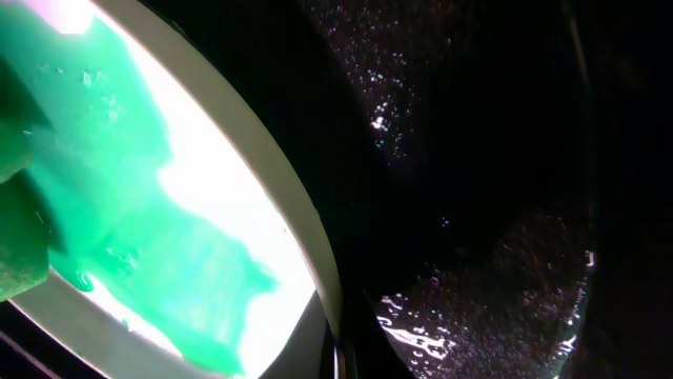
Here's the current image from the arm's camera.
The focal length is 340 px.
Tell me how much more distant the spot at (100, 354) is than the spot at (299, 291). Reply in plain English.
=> Just about 2.3 in.
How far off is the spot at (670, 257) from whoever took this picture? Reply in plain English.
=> Roughly 2.7 in.
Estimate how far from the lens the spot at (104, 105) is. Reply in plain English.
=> About 4.0 in from the camera.
